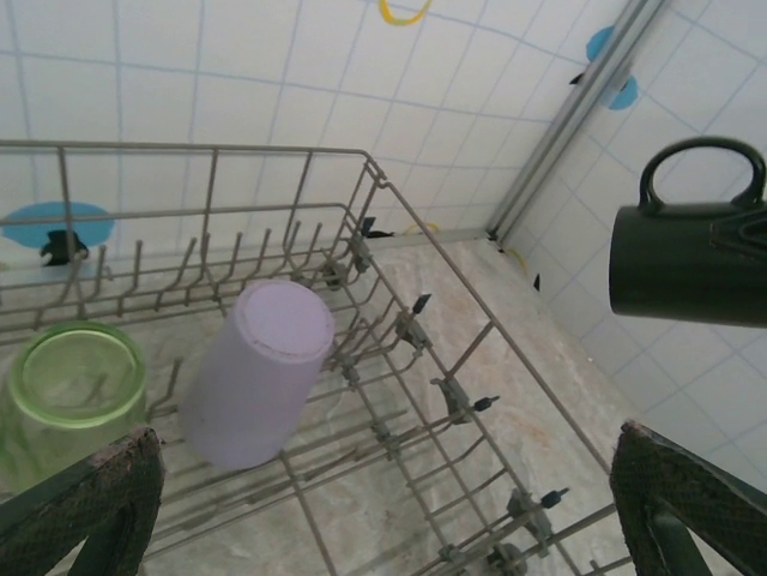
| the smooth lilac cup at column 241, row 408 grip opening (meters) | 0.067 |
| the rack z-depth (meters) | 0.461 |
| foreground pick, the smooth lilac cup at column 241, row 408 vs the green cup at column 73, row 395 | green cup |
